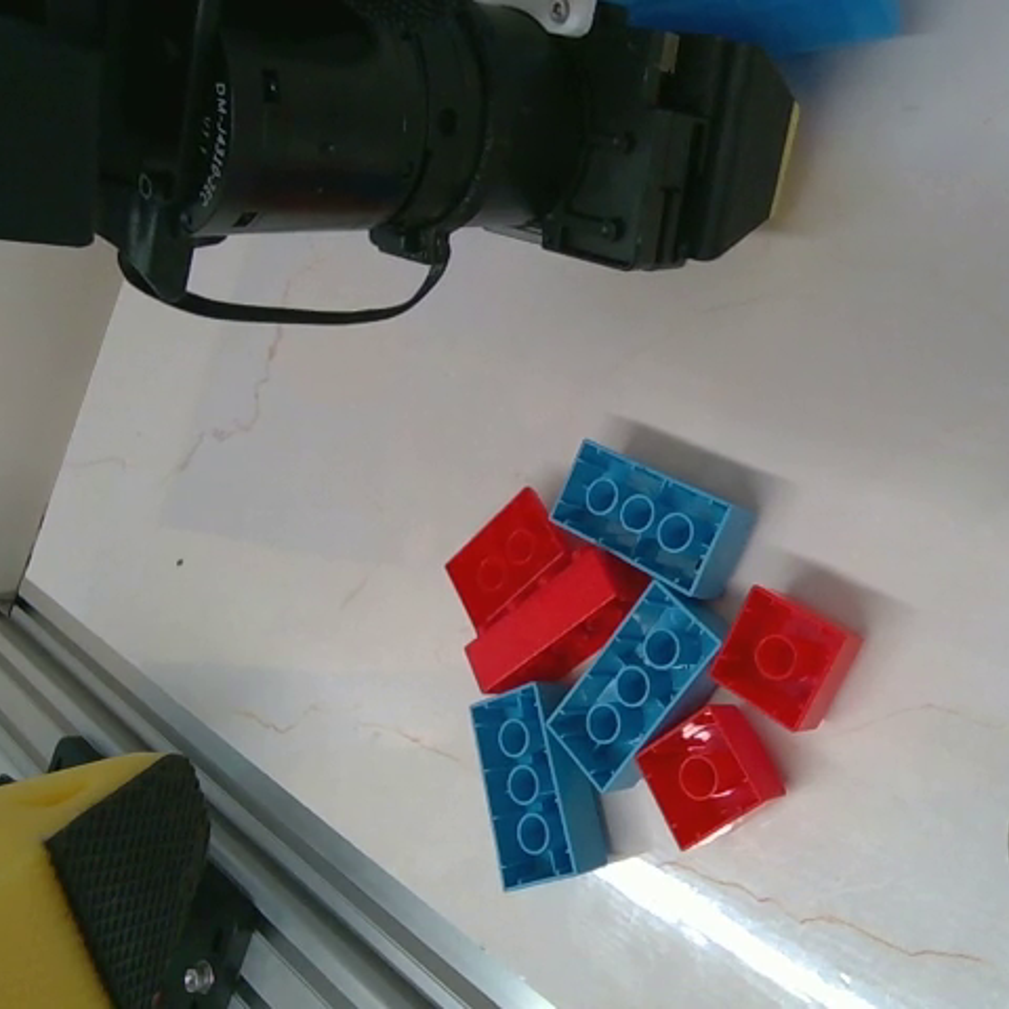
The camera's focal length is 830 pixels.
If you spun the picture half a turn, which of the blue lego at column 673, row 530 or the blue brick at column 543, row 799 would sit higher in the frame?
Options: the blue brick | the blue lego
the blue brick
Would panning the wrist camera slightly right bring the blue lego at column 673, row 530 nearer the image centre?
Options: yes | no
yes
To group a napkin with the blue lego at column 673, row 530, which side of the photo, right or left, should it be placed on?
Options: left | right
right
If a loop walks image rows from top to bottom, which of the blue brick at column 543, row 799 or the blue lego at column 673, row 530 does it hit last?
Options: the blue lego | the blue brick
the blue brick
